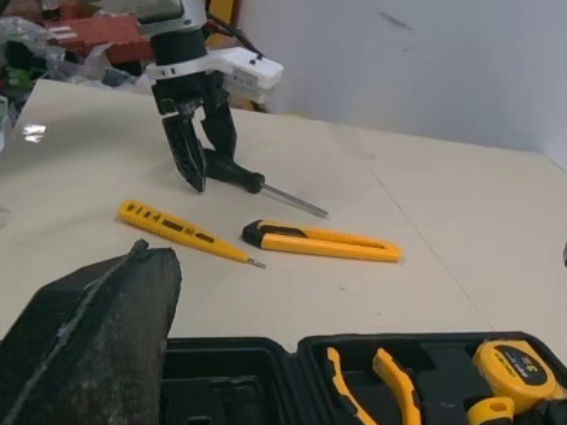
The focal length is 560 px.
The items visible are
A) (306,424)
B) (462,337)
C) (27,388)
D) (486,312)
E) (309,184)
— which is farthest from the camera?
(309,184)

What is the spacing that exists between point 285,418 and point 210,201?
0.265 m

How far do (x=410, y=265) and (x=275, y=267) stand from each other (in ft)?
0.414

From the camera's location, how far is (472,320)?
0.431 metres

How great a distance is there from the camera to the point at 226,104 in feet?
1.763

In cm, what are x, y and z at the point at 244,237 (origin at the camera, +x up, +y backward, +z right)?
(-2.0, -46.6, -3.1)

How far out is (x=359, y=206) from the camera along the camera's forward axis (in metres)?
0.568

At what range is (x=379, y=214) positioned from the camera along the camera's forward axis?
562 mm

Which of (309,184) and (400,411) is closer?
(400,411)

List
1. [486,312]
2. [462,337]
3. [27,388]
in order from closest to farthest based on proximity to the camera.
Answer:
[27,388]
[462,337]
[486,312]

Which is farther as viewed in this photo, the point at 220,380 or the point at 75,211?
the point at 75,211

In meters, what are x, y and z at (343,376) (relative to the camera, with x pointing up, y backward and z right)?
(-0.096, -0.325, 0.036)

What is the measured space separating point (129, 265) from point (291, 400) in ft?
0.747

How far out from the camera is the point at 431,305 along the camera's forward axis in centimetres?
44.1

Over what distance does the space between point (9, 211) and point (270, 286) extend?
0.205 m

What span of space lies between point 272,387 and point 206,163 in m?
0.290

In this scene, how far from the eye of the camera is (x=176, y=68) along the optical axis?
494 millimetres

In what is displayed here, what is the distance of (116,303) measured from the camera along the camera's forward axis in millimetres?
72

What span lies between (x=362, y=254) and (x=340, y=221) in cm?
6.1

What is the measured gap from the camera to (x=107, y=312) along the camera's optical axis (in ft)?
0.229

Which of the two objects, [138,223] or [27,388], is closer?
[27,388]

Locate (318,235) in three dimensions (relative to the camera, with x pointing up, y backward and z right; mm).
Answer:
(-20, -482, 30)

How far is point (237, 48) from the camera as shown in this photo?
513mm
